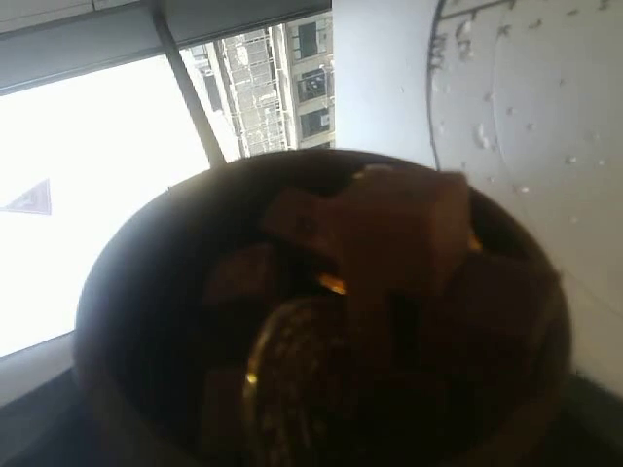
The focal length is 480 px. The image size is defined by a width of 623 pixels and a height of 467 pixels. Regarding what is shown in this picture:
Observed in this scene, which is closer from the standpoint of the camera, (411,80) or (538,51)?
(538,51)

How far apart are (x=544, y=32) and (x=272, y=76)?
7.827 ft

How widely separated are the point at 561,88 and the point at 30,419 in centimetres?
12.6

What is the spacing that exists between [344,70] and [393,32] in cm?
13.5

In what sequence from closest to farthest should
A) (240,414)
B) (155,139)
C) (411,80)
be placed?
(240,414)
(411,80)
(155,139)

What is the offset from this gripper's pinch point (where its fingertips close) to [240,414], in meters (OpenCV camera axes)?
(-0.012, -0.002, -0.049)

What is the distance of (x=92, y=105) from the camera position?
169.2cm

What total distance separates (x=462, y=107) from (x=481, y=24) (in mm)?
19

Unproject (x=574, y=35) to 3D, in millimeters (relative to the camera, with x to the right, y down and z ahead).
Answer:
(62, -41, 113)

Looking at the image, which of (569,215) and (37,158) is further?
(37,158)

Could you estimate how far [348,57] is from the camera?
555 mm

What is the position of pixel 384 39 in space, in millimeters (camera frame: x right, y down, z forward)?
(72, -166, 463)

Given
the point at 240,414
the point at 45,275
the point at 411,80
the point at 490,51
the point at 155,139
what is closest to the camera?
the point at 240,414

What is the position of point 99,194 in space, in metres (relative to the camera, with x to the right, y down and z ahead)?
(-0.666, -0.056, 1.524)

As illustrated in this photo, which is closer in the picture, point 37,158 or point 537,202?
point 537,202

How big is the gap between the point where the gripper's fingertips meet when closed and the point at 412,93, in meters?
0.373

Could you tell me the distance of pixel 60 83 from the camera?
1731mm

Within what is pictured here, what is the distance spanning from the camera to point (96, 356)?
0.069 m

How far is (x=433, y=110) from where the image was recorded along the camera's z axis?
0.116 meters

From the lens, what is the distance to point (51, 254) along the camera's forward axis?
1.410m

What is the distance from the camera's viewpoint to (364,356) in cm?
7.5

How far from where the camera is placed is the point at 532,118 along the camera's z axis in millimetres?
122

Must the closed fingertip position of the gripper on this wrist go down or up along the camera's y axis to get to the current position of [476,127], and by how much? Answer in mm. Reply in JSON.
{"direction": "up", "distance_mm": 53}

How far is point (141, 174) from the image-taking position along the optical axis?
1557 millimetres

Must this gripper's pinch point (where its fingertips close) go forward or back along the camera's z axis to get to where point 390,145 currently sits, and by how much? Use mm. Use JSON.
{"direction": "forward", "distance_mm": 418}

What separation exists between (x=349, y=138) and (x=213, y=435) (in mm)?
598

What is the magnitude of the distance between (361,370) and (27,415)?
0.156 feet
